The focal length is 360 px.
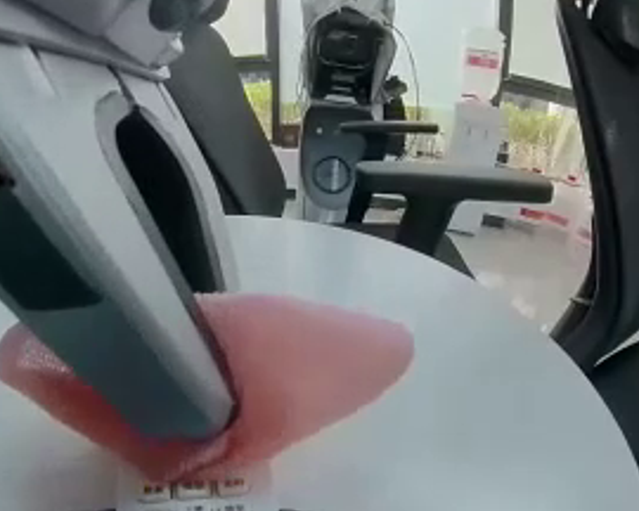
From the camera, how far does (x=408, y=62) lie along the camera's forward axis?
314.2 centimetres

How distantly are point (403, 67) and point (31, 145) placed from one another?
3.59 m

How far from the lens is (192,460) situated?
8.1cm

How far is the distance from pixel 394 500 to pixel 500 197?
0.39 m

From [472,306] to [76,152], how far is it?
0.828 ft

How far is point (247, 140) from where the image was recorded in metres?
0.78

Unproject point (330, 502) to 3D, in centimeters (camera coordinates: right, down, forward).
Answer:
(0.9, 9.2, 11.8)

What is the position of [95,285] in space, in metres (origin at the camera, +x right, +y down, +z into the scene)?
(-0.050, 0.005, 0.071)

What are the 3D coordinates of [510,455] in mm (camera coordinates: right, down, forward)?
(93, 85, 149)

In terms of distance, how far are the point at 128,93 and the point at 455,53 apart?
361.3 cm

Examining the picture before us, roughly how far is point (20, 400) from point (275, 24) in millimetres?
3746

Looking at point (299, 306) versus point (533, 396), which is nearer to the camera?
point (299, 306)

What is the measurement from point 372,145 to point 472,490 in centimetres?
98.7

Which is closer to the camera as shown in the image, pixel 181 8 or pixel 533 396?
pixel 181 8

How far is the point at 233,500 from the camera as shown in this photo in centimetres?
7.9

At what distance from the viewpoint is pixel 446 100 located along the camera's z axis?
3207mm

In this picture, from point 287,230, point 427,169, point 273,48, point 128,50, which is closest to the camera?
point 128,50

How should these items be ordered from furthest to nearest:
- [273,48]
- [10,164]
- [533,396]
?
[273,48] > [533,396] > [10,164]

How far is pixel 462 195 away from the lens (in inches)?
16.88

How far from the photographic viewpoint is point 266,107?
3.44 metres

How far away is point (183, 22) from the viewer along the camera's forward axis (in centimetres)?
11.9

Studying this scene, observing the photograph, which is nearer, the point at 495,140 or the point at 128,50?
the point at 128,50

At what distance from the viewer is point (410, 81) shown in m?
3.20
